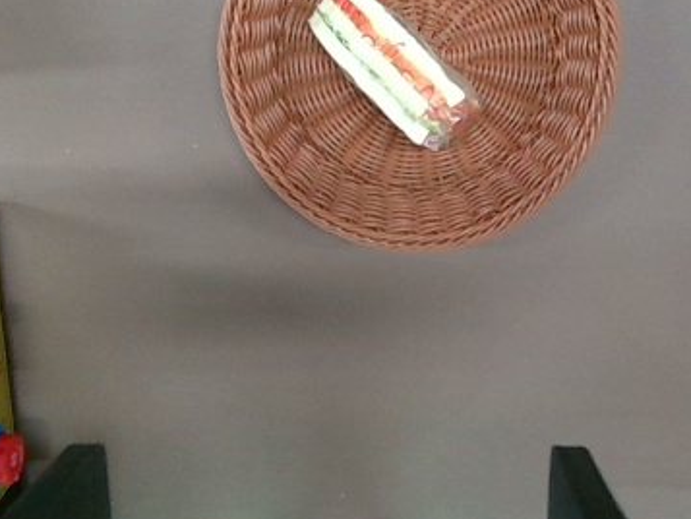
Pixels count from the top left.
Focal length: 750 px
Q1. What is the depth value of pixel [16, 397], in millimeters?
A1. 701

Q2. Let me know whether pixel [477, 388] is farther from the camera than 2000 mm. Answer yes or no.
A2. No

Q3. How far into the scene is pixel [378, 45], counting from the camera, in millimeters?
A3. 508

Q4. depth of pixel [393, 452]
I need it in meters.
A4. 0.713

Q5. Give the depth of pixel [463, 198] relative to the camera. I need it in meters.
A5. 0.600

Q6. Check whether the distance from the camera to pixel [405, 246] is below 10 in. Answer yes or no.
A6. No

